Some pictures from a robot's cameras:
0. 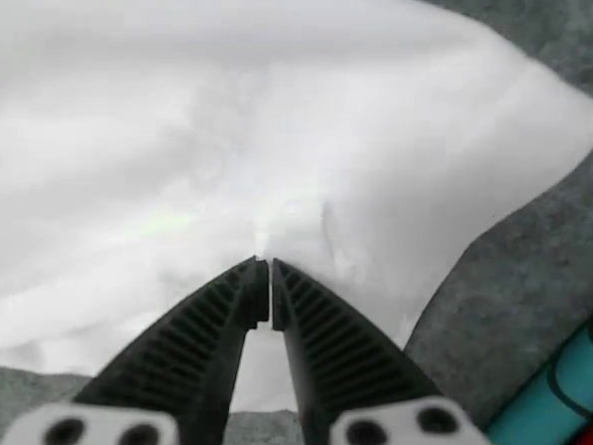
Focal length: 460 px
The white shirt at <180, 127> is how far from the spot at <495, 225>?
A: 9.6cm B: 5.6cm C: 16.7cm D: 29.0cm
A

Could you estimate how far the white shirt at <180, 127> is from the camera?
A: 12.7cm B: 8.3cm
A

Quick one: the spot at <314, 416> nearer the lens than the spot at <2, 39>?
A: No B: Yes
B

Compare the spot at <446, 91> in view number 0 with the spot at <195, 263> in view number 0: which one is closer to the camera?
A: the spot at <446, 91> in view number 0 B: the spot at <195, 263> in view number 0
A

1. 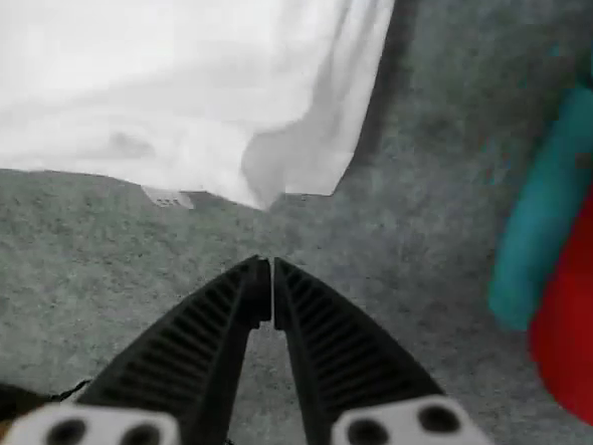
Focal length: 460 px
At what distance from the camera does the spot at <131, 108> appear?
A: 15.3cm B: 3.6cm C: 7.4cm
A

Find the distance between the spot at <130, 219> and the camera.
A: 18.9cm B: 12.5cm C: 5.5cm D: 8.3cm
A

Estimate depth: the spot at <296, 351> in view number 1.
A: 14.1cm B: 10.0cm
B

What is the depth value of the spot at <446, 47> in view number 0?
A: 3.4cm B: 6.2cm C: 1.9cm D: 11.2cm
D

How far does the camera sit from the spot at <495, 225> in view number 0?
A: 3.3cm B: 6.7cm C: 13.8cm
C

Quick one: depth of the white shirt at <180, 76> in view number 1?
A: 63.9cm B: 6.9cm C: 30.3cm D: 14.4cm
D

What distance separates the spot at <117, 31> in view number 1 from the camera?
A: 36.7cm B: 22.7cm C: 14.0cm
C

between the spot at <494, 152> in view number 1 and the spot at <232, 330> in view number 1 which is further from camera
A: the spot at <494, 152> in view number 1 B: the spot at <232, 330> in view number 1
A

